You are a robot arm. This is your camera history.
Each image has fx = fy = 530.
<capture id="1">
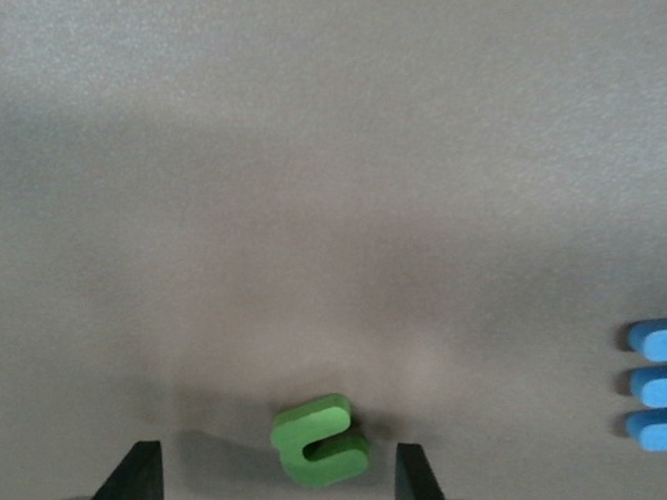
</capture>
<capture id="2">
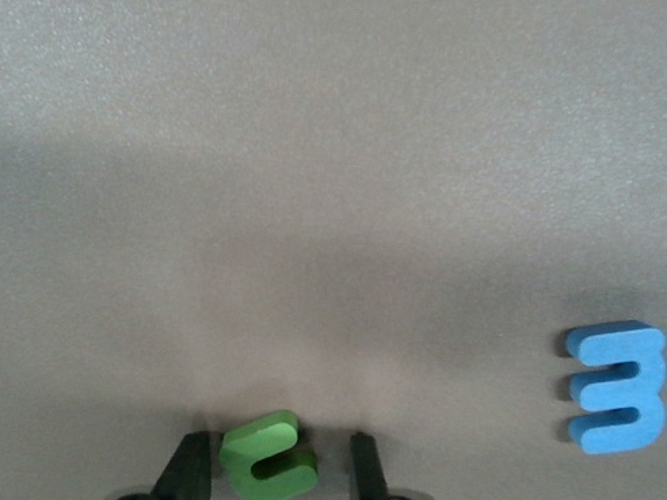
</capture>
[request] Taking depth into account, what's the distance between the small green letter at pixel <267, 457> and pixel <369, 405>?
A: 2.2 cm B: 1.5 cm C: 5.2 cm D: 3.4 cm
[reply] D: 3.4 cm
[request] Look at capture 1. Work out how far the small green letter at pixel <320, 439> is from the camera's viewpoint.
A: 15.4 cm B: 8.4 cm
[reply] A: 15.4 cm
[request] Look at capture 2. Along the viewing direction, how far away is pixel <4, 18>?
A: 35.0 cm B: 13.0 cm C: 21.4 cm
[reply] B: 13.0 cm
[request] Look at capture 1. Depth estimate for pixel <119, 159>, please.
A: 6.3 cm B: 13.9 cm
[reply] B: 13.9 cm
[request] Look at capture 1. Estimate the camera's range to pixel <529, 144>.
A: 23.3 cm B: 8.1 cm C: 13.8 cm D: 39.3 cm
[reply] C: 13.8 cm
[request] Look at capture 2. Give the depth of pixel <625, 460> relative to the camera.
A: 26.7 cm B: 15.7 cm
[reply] B: 15.7 cm
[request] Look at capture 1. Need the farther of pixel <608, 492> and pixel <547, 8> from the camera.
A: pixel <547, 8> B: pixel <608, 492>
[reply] B: pixel <608, 492>
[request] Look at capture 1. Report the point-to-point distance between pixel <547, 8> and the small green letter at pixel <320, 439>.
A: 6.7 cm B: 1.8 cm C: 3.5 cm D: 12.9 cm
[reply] D: 12.9 cm
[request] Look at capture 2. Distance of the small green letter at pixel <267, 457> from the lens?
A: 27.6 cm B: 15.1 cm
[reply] B: 15.1 cm
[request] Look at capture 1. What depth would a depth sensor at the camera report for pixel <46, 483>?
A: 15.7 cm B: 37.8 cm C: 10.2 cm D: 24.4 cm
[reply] A: 15.7 cm
